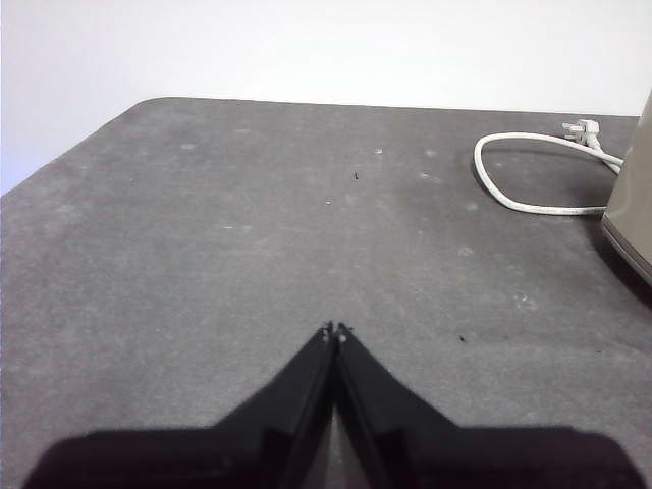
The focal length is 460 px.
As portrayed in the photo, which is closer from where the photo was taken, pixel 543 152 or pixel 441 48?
pixel 543 152

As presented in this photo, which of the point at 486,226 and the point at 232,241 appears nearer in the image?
the point at 232,241

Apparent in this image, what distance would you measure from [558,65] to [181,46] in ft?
1.916

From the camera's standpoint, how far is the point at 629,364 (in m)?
0.292

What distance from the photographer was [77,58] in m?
0.716

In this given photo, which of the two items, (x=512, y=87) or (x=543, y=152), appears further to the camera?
(x=512, y=87)

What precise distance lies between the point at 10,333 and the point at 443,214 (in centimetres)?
36.2

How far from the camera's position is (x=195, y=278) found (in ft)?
1.159

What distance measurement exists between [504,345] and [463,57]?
21.94 inches

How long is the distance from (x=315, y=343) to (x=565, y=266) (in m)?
0.332

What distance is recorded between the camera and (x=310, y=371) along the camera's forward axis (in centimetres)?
10.0

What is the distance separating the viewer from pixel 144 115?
68.4 cm

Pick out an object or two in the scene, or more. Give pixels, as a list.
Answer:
- white power cord (506, 203)

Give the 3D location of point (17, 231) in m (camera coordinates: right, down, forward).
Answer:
(-0.273, -0.012, 0.402)

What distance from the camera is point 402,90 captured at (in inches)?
29.46

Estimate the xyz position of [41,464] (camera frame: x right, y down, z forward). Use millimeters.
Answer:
(-33, 25, 53)

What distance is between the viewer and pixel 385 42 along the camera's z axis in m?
0.707

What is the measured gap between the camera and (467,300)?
342 mm
